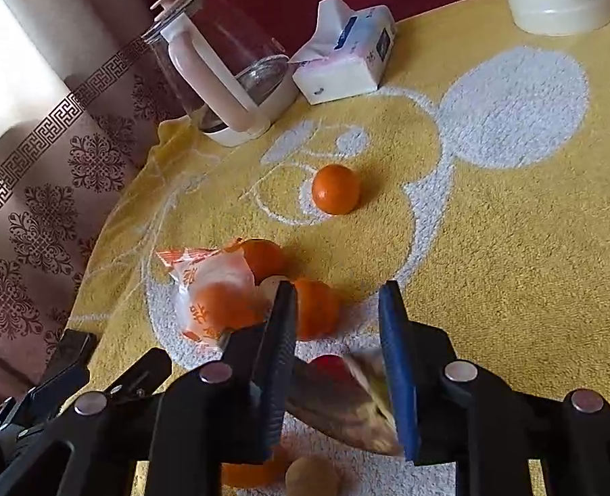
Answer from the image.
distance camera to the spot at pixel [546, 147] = 25.0 cm
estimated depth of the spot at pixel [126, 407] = 8.0 cm
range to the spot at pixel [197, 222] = 43.7 cm
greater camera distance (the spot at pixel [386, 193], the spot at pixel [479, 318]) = the spot at pixel [386, 193]
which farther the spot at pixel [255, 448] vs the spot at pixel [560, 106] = the spot at pixel [560, 106]
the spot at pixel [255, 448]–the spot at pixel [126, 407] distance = 3.0 cm
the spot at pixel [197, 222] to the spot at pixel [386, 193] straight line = 21.7 cm
